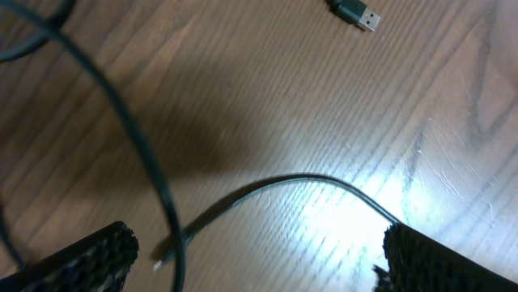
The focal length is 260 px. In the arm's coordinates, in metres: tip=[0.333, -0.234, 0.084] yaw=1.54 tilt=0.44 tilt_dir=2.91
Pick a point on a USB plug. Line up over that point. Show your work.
USB plug: at (367, 21)
Spot straight below the gripper: (247, 191)
Offset right in the image ≈ 0.083 m
Offset up in the image ≈ 0.121 m
Image right, in the arm's axes = (cos(yaw), sin(yaw)) = (cos(1.54), sin(1.54)) = (0.031, 1.000)
Image up, in the arm's axes = (-sin(yaw), cos(yaw)) = (-1.000, 0.031)
Move = offset right * image right + offset up * image up = 0.083 * (0.031, 1.000) + 0.121 * (-1.000, 0.031) = (-0.118, 0.087) m
New position = tip + move = (0.333, -0.234) + (-0.118, 0.087) = (0.215, -0.147) m
Length of the move = sqrt((-0.118)^2 + 0.087^2) = 0.147 m
Lined up before moving (within 0.02 m)? 0.147 >= 0.02, so no
